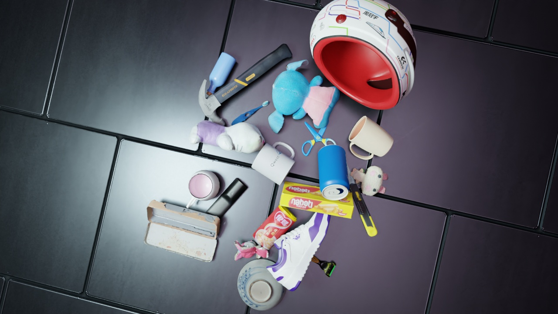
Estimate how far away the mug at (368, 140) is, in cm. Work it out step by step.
Edges: (352, 127), (386, 153)
Physical size ≈ 12.0 cm
Size in pixels = √((386 − 352)² + (153 − 127)²) = 43 px
Focal length ≈ 400 px
Depth = focal length × physical size / size in pixels = 400 × 12.0 / 43 = 111.6 cm
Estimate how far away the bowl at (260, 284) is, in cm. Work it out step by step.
Edges: (260, 258), (260, 310)
Physical size ≈ 14.9 cm
Size in pixels = 310 − 258 = 52 px
Depth = focal length × physical size / size in pixels = 400 × 14.9 / 52 = 114.6 cm
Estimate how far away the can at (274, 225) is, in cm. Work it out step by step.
Edges: (289, 210), (258, 245)
Physical size ≈ 13.4 cm
Size in pixels = √((289 − 258)² + (245 − 210)²) = 47 px
Depth = focal length × physical size / size in pixels = 400 × 13.4 / 47 = 114.0 cm
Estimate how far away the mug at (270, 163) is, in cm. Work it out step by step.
Edges: (285, 143), (264, 176)
Physical size ≈ 11.3 cm
Size in pixels = √((285 − 264)² + (176 − 143)²) = 39 px
Depth = focal length × physical size / size in pixels = 400 × 11.3 / 39 = 115.9 cm
